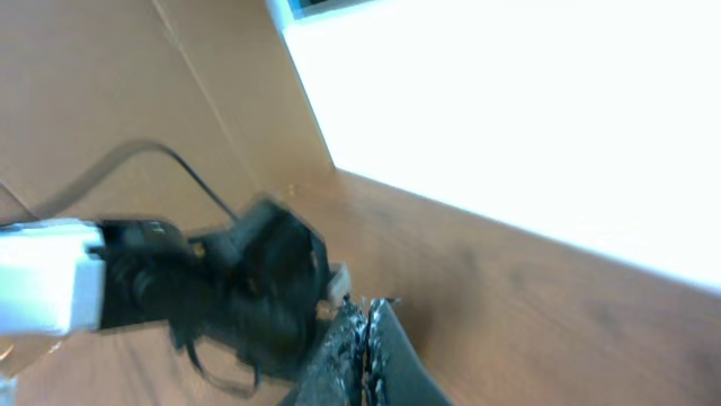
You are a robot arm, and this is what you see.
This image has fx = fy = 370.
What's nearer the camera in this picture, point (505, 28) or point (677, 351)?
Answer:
point (677, 351)
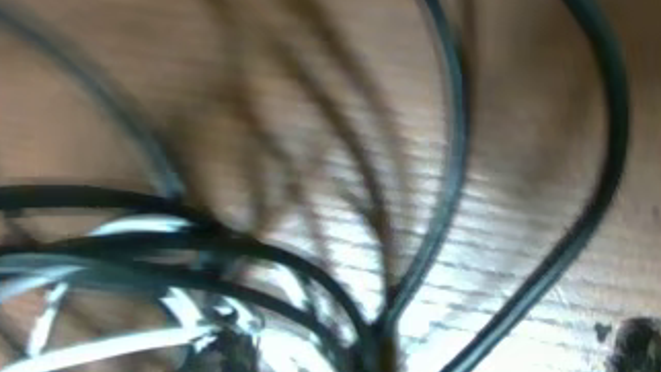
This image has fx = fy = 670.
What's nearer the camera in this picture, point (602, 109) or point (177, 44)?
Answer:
point (602, 109)
